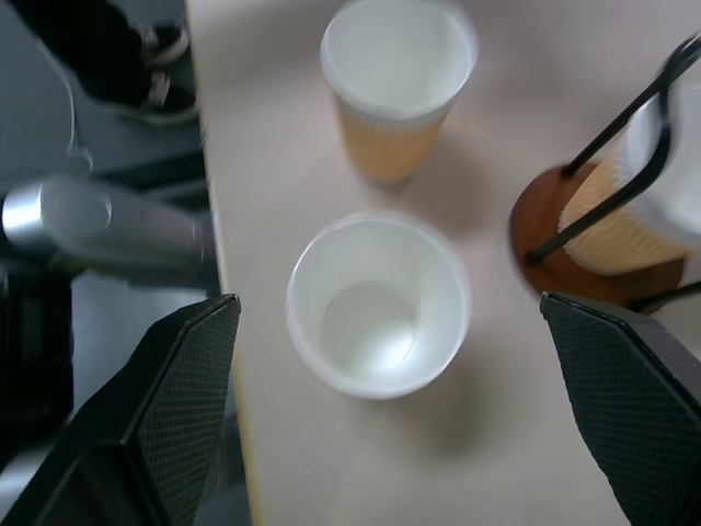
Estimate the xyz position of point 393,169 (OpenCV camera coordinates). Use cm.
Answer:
(2.9, -5.7, 26.4)

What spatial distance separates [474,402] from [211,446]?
194mm

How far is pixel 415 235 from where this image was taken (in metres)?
0.196

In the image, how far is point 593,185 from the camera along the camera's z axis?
0.710 ft

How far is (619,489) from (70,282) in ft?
1.547

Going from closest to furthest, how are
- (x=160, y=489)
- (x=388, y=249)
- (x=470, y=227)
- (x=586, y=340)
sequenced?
(x=160, y=489) < (x=586, y=340) < (x=388, y=249) < (x=470, y=227)

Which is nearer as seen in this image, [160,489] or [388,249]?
[160,489]

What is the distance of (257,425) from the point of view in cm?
23.6

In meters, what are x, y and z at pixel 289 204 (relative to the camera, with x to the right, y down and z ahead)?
(-0.036, -0.037, 0.273)

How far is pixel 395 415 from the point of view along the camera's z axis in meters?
0.240

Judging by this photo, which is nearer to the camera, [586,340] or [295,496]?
[586,340]

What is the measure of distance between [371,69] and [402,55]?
0.020 m

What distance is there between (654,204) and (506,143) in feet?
0.413

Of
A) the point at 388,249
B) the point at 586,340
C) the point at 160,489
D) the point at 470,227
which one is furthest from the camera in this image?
the point at 470,227

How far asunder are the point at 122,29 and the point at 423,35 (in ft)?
3.999

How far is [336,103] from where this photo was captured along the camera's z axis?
223 millimetres

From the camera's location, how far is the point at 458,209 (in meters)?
0.273

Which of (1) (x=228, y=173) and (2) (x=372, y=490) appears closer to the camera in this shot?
(2) (x=372, y=490)

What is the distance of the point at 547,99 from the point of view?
0.968 feet

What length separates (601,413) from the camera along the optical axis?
0.079 metres

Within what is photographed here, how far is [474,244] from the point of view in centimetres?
26.8

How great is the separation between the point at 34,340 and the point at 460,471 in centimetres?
34.4

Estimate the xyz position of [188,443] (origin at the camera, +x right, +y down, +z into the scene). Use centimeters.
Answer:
(-2.6, 3.0, 7.1)
